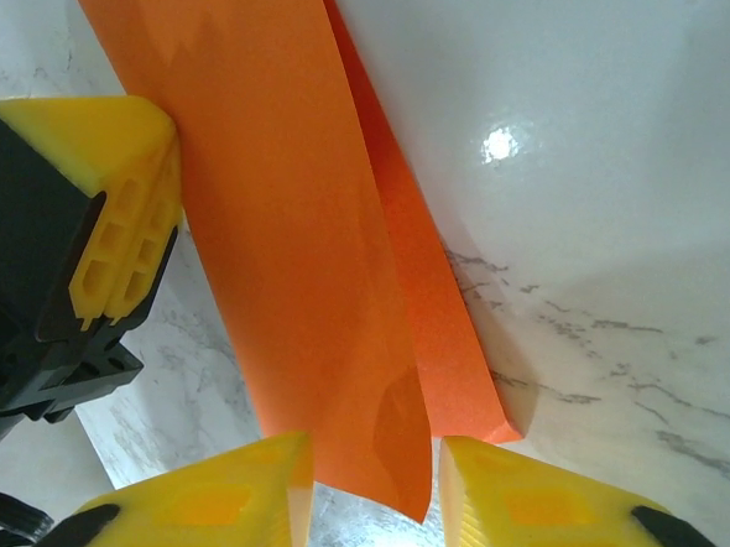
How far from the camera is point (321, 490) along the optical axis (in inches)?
6.96

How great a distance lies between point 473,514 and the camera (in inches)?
2.53

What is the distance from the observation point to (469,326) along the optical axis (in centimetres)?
9.6

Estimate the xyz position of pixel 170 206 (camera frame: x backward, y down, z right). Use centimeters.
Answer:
(-15.4, -2.1, -6.1)

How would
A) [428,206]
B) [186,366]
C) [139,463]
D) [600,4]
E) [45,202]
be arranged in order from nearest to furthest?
[600,4] < [428,206] < [45,202] < [186,366] < [139,463]

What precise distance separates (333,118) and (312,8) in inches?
0.81

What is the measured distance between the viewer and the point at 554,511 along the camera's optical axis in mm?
70

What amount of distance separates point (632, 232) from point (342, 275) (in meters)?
0.063

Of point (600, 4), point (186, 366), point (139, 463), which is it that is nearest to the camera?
point (600, 4)

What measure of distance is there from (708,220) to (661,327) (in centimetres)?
1.7

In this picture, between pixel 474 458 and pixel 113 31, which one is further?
pixel 113 31

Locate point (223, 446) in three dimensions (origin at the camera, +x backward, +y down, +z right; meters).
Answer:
(-0.236, 0.083, -0.068)

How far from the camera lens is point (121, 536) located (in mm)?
59

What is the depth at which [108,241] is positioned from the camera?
0.424ft

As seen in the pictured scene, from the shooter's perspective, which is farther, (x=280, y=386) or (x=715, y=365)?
(x=280, y=386)

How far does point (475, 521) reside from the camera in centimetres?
6.3

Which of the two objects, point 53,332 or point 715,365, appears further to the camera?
point 53,332

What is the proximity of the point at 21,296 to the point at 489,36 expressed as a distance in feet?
0.380

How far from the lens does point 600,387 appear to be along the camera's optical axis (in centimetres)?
8.2

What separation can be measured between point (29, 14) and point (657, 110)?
0.774ft

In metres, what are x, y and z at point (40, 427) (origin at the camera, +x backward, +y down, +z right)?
(-0.581, 0.183, -0.385)

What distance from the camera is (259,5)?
102 millimetres

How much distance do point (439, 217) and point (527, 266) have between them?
0.062 feet
